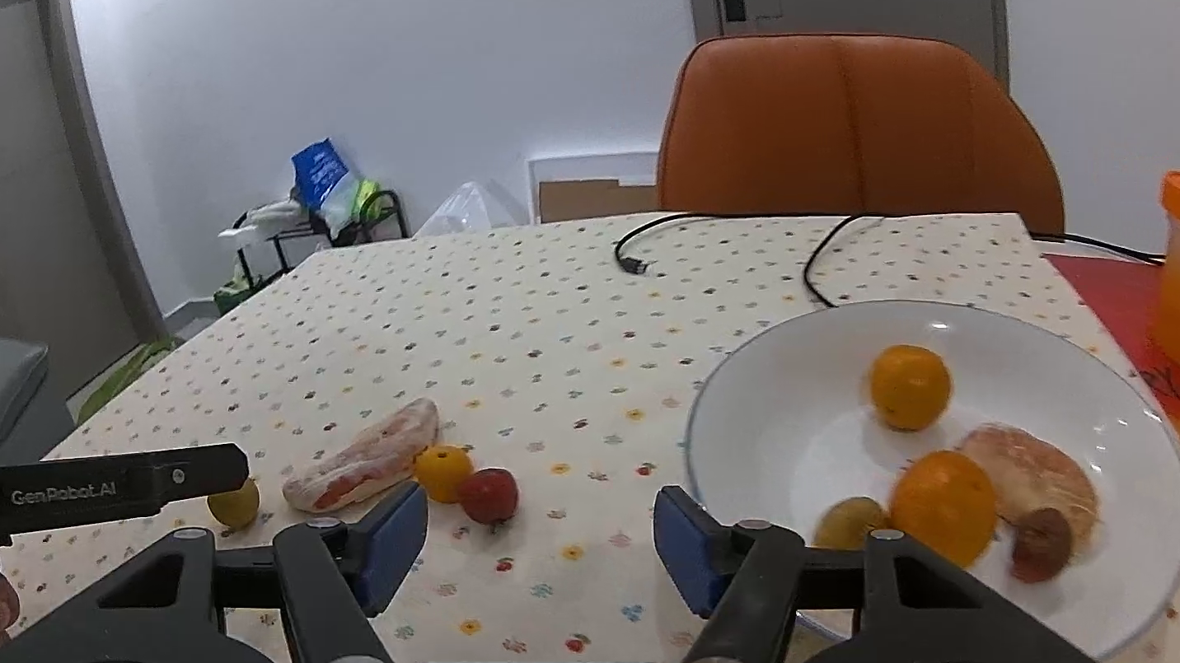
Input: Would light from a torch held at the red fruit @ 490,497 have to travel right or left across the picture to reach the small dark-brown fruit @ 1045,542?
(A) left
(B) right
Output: B
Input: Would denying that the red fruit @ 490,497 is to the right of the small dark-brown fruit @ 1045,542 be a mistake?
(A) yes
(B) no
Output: B
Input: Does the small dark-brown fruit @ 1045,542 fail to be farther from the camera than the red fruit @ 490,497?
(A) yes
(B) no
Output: A
